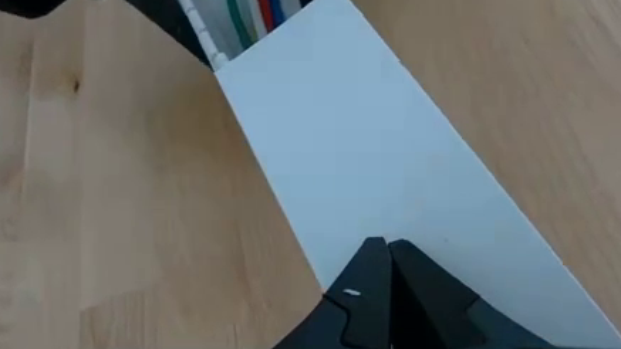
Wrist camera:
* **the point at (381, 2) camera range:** 160 millimetres.
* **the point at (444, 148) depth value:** 113 millimetres.
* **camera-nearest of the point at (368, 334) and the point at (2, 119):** The point at (368, 334).
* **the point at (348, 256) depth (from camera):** 109 millimetres.
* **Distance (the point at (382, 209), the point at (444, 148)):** 22 millimetres.
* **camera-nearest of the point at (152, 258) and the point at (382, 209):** The point at (382, 209).
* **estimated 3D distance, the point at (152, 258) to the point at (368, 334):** 121 millimetres.
